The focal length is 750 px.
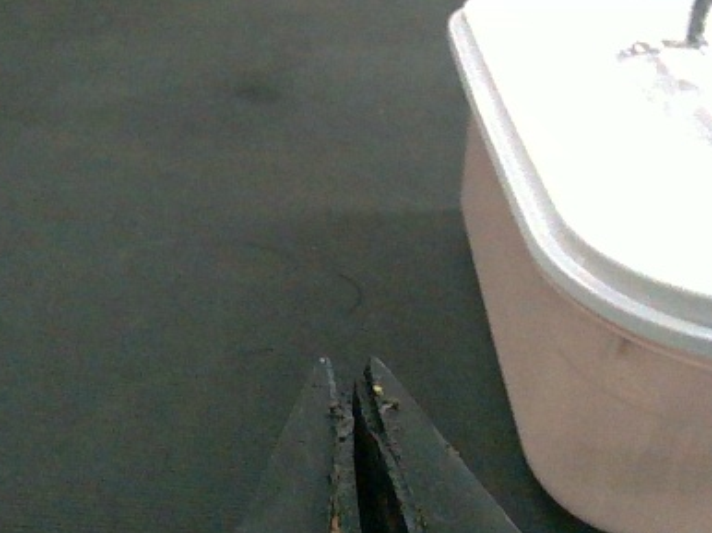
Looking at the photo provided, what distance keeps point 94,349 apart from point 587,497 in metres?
0.27

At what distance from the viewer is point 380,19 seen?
927 millimetres

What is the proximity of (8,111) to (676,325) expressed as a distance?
2.038ft

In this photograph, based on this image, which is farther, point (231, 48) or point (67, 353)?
point (231, 48)

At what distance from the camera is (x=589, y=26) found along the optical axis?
0.42 m

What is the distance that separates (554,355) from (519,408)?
0.06 m

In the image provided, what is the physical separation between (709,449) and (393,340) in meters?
0.19

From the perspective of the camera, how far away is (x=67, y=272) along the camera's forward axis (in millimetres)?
469

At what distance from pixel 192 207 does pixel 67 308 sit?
5.31 inches

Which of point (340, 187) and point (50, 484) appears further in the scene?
point (340, 187)

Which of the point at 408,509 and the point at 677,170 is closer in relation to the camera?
the point at 408,509

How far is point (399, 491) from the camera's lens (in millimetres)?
75

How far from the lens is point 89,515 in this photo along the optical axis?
33.6cm

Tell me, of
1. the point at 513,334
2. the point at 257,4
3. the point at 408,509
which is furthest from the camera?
the point at 257,4

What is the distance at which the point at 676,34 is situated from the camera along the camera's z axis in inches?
16.47

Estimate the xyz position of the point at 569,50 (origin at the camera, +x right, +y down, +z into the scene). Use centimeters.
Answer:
(11.0, -11.4, 39.3)

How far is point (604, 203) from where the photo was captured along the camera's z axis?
0.27 meters

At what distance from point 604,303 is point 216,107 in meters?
0.52

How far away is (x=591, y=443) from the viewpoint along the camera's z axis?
0.995ft

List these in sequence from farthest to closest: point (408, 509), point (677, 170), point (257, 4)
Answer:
1. point (257, 4)
2. point (677, 170)
3. point (408, 509)

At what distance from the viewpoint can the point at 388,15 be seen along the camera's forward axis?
94.3 cm

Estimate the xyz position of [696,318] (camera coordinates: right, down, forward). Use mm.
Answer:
(102, 15, 235)

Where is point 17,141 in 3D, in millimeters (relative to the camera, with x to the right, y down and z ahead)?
(-294, -109, 613)
